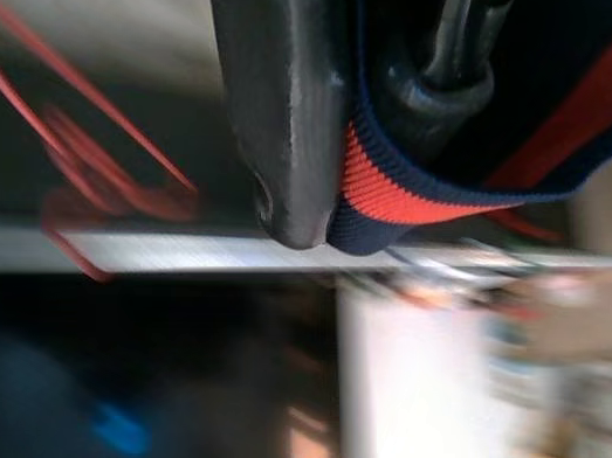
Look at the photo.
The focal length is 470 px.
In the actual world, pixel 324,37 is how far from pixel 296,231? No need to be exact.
Roughly 3 centimetres.
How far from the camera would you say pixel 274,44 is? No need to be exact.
Close to 8 centimetres.
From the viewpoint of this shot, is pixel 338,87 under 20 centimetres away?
yep
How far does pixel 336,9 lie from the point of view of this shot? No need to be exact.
7 centimetres from the camera.
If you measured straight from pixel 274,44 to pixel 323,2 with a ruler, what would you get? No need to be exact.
They're about 1 centimetre apart.
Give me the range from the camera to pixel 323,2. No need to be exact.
Depth: 7 centimetres.
